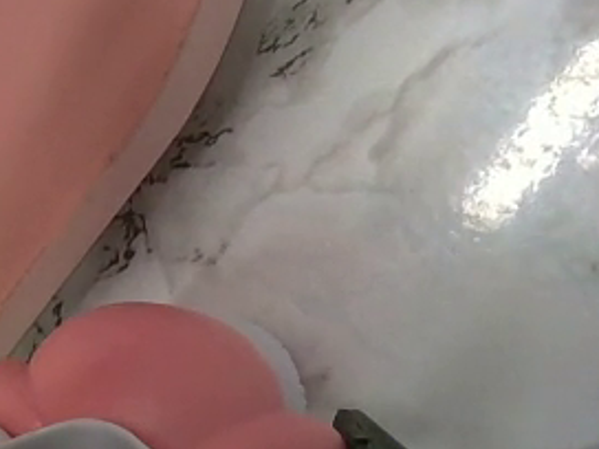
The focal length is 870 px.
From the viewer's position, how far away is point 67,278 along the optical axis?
0.19 meters

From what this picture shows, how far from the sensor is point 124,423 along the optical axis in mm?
116

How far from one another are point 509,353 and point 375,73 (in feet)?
0.19

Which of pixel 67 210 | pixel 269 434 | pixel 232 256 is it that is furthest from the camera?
pixel 232 256

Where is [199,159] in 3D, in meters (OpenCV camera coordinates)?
(-0.021, -0.013, 0.180)

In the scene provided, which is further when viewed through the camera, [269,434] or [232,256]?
[232,256]

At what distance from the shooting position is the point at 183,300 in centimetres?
18.0

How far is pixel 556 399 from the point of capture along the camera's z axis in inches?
6.27

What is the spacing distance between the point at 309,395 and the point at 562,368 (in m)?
0.05

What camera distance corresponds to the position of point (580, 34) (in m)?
0.16

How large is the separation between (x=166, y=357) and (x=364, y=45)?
3.10 inches

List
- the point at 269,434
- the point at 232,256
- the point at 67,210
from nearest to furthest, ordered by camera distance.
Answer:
1. the point at 269,434
2. the point at 67,210
3. the point at 232,256

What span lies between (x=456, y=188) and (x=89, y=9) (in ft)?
0.24

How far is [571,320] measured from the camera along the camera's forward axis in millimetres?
159

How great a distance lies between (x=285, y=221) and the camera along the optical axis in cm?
17.4

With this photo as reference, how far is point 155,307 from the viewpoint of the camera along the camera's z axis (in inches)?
5.21

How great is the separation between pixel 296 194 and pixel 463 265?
0.04 m

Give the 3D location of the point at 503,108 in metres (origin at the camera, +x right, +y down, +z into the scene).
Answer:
(0.036, -0.020, 0.164)

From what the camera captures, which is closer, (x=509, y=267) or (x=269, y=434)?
(x=269, y=434)

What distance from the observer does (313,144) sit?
174 mm

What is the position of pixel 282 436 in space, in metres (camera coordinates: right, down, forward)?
(-0.002, 0.030, 0.122)

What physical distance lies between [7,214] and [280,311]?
0.06 meters
